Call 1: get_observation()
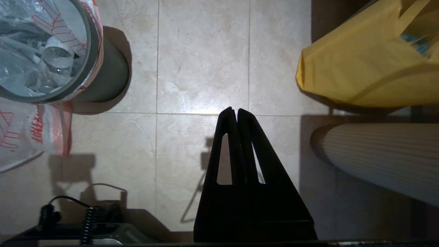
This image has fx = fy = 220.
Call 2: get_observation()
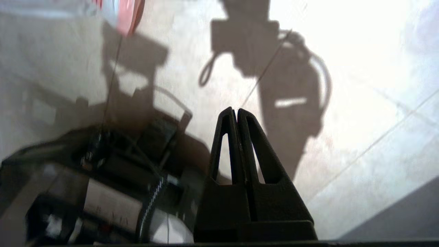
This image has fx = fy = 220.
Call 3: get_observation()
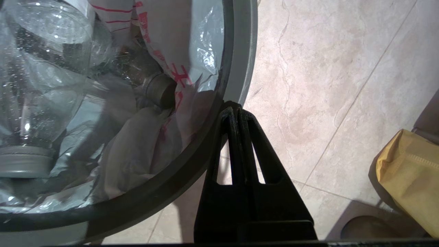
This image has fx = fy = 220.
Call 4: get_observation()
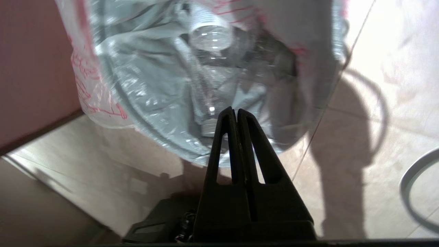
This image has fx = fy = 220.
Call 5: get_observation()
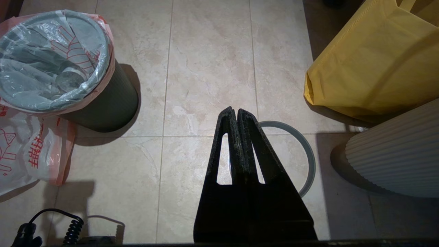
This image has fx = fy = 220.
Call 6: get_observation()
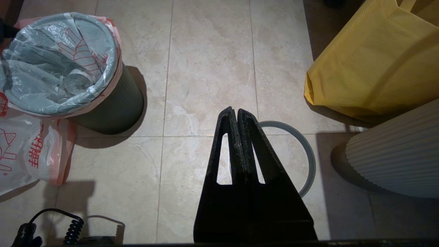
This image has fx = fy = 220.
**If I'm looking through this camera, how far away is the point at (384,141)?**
About 45.6 cm.

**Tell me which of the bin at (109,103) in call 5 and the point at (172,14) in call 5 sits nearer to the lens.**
The bin at (109,103) in call 5.

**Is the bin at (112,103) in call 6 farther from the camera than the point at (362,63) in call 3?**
Yes.

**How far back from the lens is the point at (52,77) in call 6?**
About 53.7 cm.

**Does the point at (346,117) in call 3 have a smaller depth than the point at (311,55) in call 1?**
Yes.

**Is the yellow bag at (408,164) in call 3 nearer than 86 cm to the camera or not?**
Yes.

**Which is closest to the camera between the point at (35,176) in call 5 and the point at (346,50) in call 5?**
The point at (346,50) in call 5.

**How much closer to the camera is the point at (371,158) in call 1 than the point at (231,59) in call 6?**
30.3 cm.

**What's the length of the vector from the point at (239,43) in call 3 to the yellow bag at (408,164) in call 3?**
About 58.3 cm.

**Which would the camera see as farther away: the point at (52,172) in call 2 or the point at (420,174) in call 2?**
The point at (420,174) in call 2.

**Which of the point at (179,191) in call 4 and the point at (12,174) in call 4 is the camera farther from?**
The point at (12,174) in call 4.

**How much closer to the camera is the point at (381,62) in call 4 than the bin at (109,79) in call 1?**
20.4 cm.

